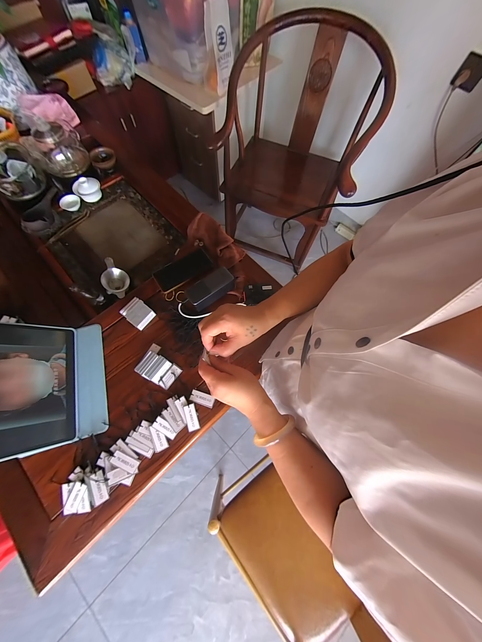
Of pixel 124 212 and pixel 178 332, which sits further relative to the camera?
pixel 124 212

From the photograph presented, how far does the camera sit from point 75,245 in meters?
0.721

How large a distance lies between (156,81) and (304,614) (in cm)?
222.4

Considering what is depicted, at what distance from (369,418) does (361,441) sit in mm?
22

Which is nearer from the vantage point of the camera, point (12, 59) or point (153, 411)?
point (153, 411)

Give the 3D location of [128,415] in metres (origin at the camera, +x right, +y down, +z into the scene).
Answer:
(-0.263, 0.220, 0.505)

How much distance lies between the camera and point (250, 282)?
62.8 centimetres

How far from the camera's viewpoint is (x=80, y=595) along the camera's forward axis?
1.088m

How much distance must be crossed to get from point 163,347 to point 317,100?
141.5 cm

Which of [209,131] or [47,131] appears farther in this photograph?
[209,131]

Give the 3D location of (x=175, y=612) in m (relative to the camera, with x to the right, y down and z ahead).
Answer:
(-0.308, 1.378, 1.025)

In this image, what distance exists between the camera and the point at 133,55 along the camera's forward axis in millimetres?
1165

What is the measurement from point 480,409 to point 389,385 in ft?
0.159

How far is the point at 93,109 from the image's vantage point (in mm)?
1271

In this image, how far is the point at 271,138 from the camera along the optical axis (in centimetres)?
132.3

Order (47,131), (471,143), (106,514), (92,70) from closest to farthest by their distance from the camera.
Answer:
(106,514) → (47,131) → (471,143) → (92,70)

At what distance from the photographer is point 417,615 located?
151mm

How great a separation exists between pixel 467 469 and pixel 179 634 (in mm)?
1668

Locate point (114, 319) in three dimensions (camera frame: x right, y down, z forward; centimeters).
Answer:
(-34.6, -0.5, 59.2)

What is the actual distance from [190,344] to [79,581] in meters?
1.508

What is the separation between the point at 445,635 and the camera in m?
0.140

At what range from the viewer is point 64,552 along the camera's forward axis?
0.441 meters

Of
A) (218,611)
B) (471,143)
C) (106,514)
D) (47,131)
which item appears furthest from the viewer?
(218,611)
